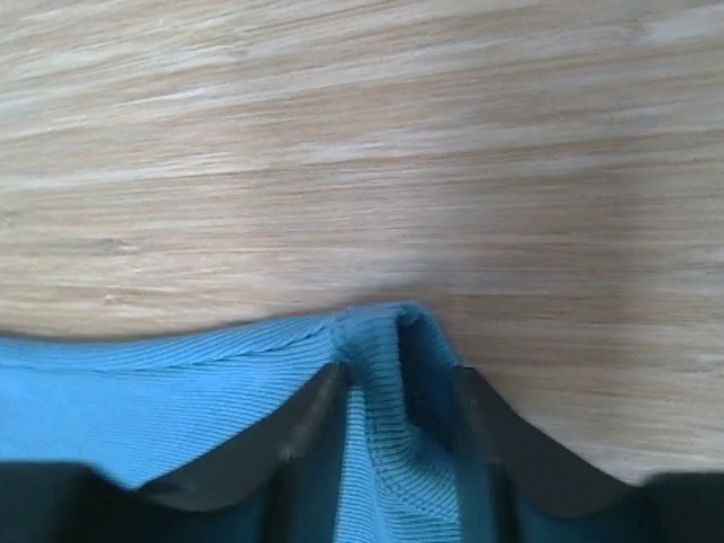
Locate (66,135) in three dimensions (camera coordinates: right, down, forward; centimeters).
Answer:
(-9.1, -4.2, 19.8)

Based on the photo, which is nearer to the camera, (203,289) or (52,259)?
(203,289)

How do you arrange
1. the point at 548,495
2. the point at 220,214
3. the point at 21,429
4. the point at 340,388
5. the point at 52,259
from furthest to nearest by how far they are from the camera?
the point at 21,429, the point at 52,259, the point at 220,214, the point at 340,388, the point at 548,495

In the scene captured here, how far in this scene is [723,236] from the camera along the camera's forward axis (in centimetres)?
11.5

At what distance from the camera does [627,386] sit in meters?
0.131

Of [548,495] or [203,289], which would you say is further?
[203,289]

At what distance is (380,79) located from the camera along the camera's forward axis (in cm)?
14.3

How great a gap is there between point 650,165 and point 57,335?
0.670ft

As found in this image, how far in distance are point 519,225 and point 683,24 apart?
49 millimetres

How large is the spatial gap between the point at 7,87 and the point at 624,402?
206 millimetres

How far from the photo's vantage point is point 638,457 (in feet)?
0.439

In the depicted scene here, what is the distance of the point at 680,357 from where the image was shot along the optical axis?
124mm

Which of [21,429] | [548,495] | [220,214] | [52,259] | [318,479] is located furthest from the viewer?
[21,429]

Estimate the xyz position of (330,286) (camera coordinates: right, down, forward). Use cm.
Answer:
(-0.8, 0.4, 16.4)

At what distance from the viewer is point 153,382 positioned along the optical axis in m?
0.202

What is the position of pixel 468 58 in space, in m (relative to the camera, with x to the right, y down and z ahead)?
(0.023, -0.045, 0.131)

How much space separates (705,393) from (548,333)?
3.5 cm

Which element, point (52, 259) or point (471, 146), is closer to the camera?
point (471, 146)

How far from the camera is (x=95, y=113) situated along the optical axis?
190 millimetres

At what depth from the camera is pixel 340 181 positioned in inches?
6.09

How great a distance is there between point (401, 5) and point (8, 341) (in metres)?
0.196

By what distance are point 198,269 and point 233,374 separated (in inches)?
1.28

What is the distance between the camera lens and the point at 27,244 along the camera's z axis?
22.2cm
